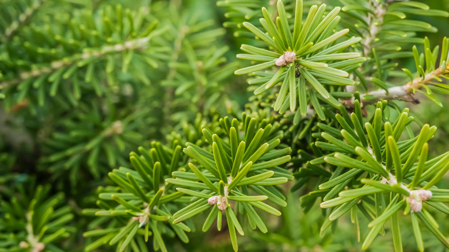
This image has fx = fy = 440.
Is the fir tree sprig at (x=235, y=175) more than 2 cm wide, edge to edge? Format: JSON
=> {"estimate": true}
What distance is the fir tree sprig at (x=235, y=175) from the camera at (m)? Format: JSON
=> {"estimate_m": 0.159}
